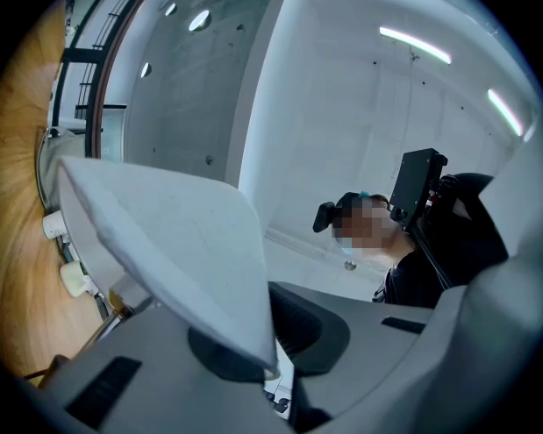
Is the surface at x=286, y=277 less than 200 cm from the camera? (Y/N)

N

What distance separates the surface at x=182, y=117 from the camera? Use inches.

approximately 107.6 in

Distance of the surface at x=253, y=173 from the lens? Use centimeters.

approximately 155.8 cm

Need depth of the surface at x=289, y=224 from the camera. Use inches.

approximately 106.9 in

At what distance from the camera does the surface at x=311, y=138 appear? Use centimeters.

approximately 212.2 cm

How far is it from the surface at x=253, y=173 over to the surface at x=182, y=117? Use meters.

approximately 3.382 m

